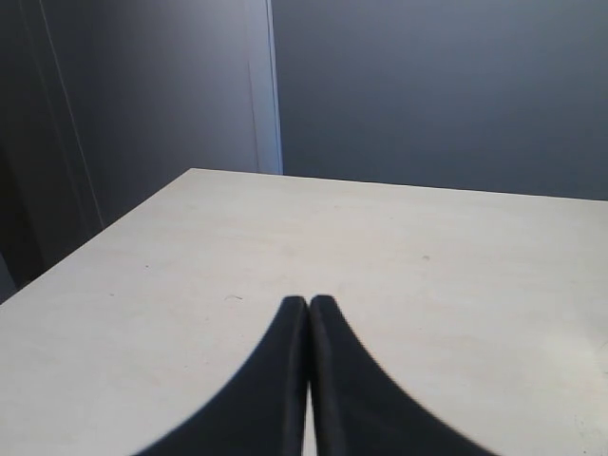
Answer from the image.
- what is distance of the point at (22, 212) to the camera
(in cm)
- 124.3 cm
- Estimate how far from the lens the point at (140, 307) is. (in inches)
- 18.5 in
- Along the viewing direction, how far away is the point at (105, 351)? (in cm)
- 41.5 cm
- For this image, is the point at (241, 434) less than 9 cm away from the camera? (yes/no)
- yes
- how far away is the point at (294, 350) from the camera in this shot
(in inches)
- 3.5 in
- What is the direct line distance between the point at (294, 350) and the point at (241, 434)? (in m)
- 0.028 m
